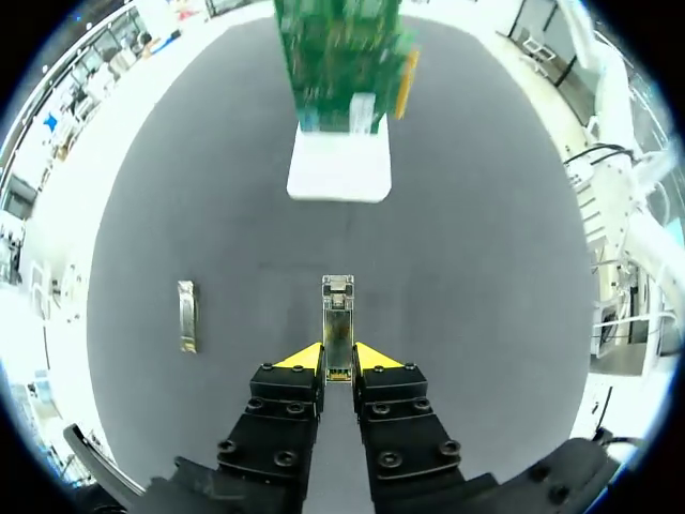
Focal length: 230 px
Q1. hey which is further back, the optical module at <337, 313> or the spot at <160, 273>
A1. The spot at <160, 273>, I'd say.

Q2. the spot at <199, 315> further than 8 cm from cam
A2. yes

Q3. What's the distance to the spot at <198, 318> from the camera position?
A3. 15.0 cm from the camera.

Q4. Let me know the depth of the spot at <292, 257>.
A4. Maybe 16.3 cm.

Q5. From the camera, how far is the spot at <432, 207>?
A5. 17.3 cm or so.

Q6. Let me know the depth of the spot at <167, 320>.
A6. 14.9 cm or so.

